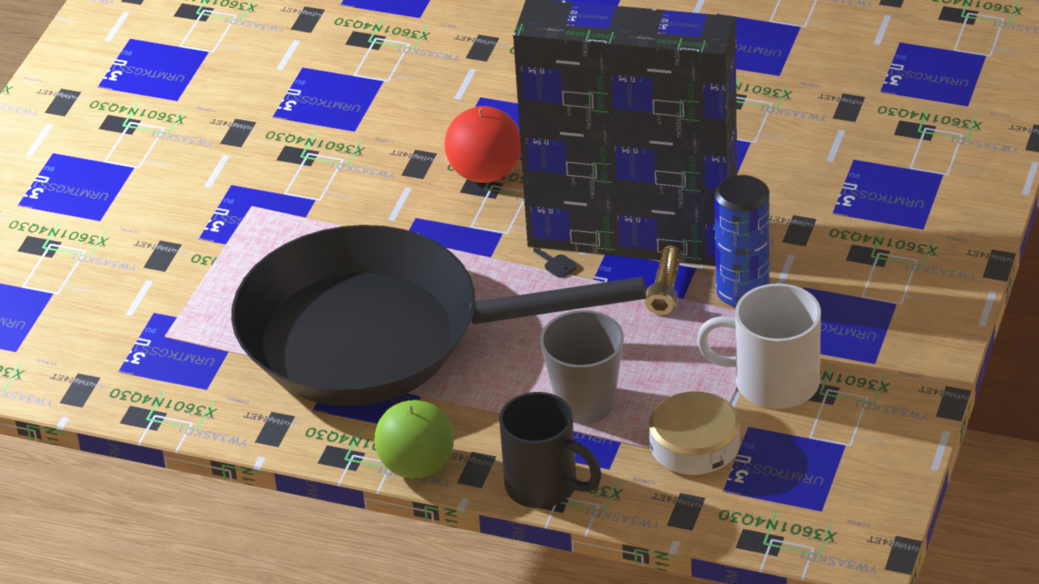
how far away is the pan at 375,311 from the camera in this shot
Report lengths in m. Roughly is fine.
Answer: 3.2 m
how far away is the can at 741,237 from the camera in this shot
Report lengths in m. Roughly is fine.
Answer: 3.1 m
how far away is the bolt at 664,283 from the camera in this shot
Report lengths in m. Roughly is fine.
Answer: 3.2 m
